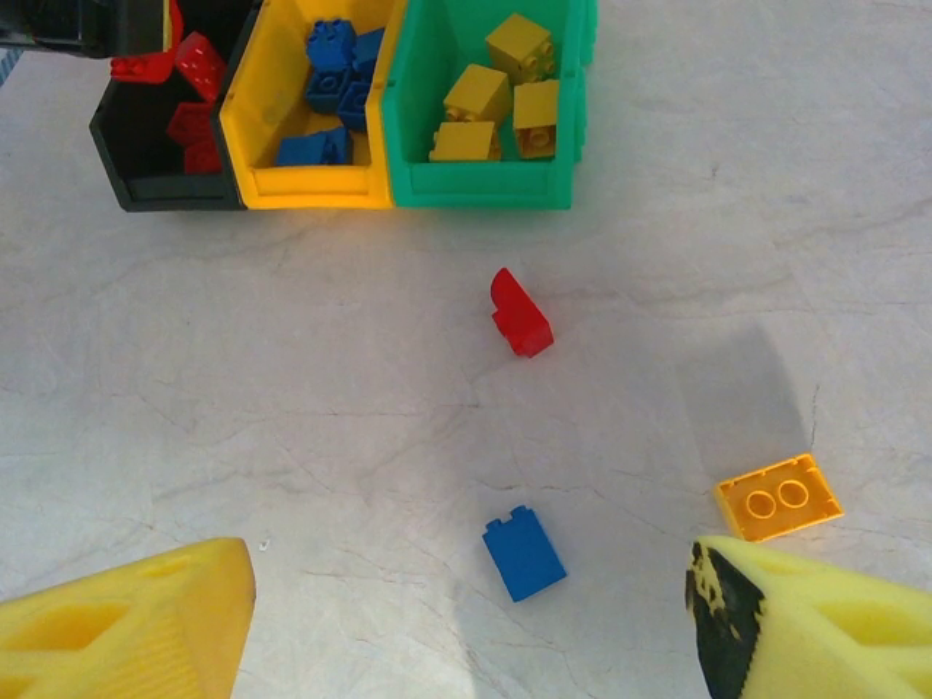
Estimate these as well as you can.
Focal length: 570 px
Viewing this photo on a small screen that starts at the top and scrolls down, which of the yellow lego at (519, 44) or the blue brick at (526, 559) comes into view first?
the yellow lego
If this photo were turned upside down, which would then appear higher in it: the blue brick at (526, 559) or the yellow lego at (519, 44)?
the blue brick
